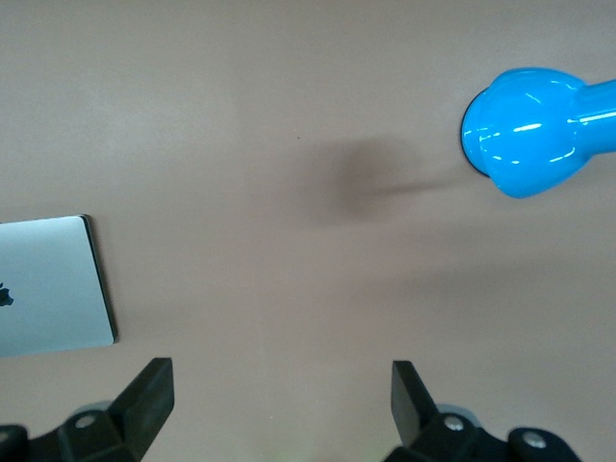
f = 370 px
Does reaching the blue lamp at x=537, y=124 mean moving the hand left or right?
(a) left (b) right

b

In the wrist camera, up or down from the end effector centerline, how far is the blue lamp at x=537, y=124?
(a) 133 millimetres down (b) 133 millimetres up

b

How much more forward travel do the fingers need to be level with the blue lamp at x=537, y=124?
(a) 88 millimetres (b) 163 millimetres (c) 26 millimetres (d) 48 millimetres

b

